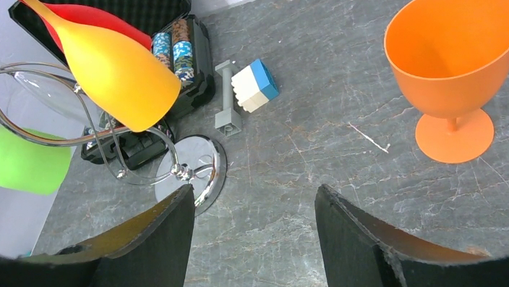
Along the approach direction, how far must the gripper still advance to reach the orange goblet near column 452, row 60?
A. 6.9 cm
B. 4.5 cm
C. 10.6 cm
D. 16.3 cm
D
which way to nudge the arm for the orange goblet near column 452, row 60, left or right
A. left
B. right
B
